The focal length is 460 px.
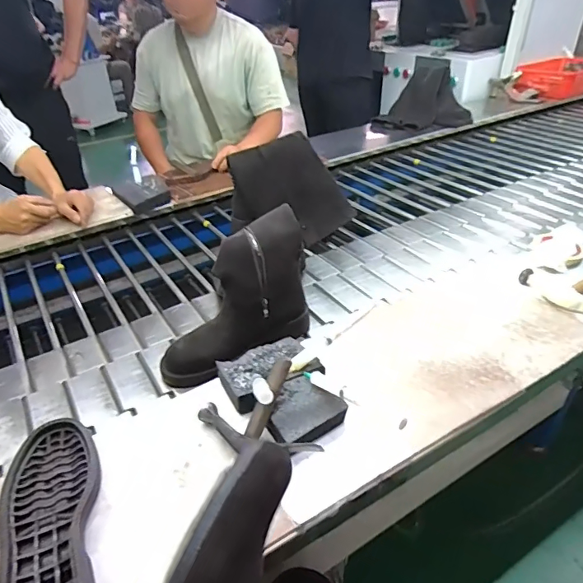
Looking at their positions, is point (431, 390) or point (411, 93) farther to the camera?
point (411, 93)

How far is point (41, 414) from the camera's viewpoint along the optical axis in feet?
2.23

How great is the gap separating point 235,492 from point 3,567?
30.5 cm

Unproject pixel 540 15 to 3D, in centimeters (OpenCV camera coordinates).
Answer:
(101.6, -112.2, 204.6)

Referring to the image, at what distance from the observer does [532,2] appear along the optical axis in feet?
6.50

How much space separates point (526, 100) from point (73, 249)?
75.06 inches

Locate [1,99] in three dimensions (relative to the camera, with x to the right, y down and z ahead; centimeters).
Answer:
(-78.0, -51.1, 125.4)

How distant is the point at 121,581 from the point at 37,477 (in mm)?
170

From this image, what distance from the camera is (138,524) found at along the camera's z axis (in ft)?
1.61

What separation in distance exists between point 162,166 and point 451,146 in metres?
1.03

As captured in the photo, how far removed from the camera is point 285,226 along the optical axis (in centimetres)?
75.1

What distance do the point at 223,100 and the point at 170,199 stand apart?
0.52m

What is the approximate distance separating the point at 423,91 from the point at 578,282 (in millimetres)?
1201

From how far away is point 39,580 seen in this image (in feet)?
1.36

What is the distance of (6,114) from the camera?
48.14 inches

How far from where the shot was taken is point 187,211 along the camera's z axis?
1.28 metres

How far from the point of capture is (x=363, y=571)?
42.80 inches

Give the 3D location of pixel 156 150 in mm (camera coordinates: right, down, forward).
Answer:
(-486, -498, 1679)

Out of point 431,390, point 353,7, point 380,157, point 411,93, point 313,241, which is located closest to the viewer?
point 431,390

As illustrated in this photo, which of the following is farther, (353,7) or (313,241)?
(353,7)

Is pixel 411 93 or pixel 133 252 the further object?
pixel 411 93

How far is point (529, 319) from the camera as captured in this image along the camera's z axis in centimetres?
76.7

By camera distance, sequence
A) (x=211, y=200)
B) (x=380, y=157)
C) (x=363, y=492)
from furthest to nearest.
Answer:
(x=380, y=157)
(x=211, y=200)
(x=363, y=492)
